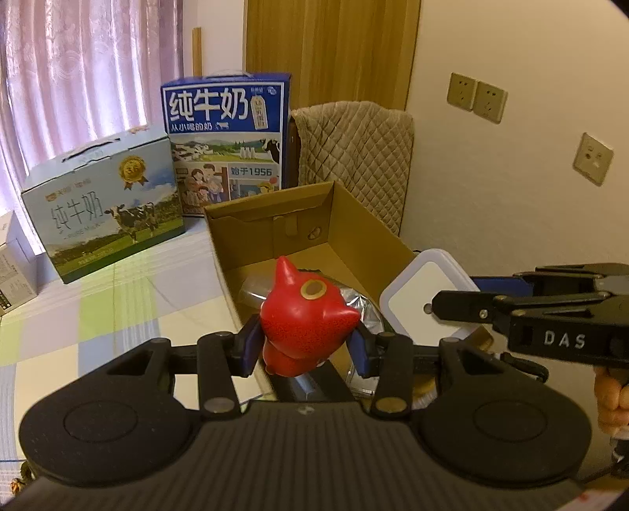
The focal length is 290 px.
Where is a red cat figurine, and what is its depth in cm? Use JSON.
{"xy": [307, 315], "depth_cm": 12.6}
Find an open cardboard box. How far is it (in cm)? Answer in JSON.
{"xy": [354, 232], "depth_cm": 44.5}
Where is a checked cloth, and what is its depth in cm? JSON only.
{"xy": [118, 315], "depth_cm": 38.2}
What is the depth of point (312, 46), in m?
0.531
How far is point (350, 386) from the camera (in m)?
0.308
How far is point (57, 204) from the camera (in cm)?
33.3
